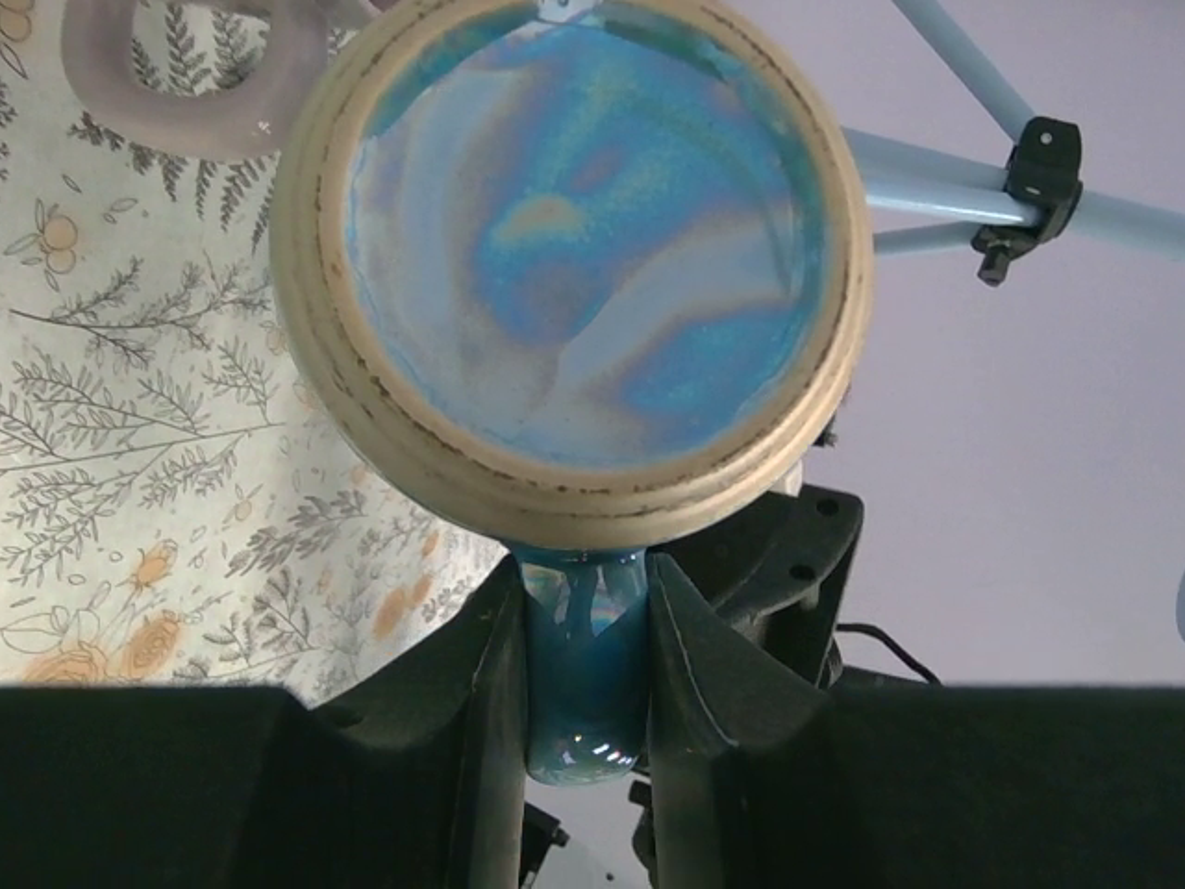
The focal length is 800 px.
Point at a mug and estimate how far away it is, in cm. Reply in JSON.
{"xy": [569, 239], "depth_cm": 10.9}
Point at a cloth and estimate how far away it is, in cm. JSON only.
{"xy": [106, 513], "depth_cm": 27.1}
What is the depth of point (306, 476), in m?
0.382
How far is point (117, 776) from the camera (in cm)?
3.1
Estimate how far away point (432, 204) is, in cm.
10.5
